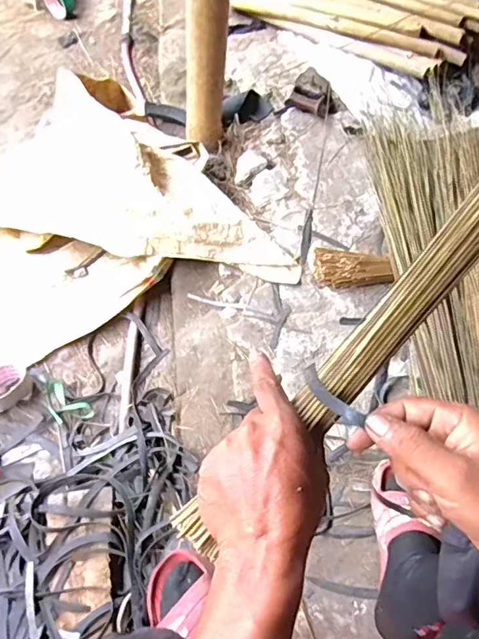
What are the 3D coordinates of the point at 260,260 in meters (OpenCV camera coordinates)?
(0.043, -0.114, 0.983)

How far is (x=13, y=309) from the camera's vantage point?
105.1 centimetres

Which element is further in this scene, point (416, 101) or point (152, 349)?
point (416, 101)

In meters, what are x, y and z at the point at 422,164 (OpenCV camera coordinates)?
(0.387, -0.326, 1.058)

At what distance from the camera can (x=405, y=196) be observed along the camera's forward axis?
1.012 m

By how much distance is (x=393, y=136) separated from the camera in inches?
43.23

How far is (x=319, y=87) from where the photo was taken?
1207 mm

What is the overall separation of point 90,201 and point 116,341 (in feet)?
0.906

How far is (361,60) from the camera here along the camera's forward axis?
4.216ft

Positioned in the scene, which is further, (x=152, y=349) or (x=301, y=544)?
(x=152, y=349)

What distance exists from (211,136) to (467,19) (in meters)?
0.696

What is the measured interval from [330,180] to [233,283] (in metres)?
0.330

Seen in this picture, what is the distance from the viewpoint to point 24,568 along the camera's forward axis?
769mm

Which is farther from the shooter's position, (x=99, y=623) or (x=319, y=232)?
(x=319, y=232)

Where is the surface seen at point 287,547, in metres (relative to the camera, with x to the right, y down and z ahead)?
(0.032, 0.151, 0.317)

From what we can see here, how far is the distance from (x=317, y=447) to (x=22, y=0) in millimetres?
1659

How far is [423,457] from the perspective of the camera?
298 mm

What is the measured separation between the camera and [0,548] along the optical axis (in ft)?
2.618

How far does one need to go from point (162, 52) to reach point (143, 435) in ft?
3.381

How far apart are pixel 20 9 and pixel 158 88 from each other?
55.4 centimetres

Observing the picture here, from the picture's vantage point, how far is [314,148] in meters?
1.142

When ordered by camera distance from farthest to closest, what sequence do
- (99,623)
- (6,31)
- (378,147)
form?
(6,31) > (378,147) > (99,623)

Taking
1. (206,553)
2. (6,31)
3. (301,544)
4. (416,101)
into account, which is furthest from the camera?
(6,31)
